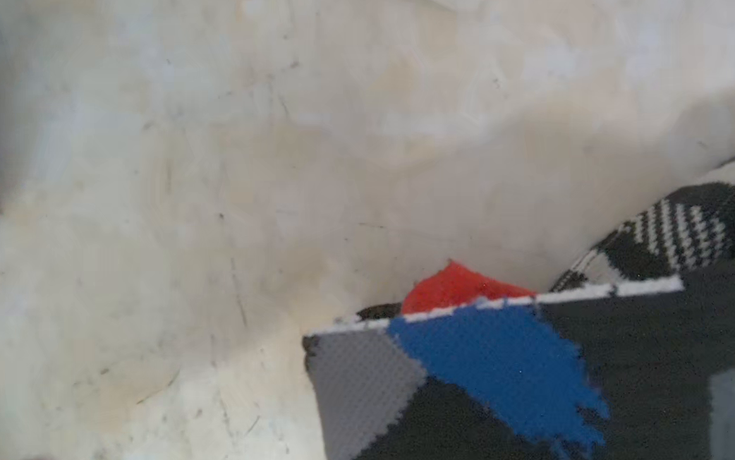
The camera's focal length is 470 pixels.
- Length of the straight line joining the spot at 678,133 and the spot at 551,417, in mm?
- 109 mm.
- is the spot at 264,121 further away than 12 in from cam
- No.
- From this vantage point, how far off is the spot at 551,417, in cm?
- 9.0 cm.
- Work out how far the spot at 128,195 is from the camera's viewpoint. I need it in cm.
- 14.5 cm.
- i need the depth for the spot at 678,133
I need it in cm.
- 14.8 cm.
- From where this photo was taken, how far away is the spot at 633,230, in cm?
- 13.9 cm.
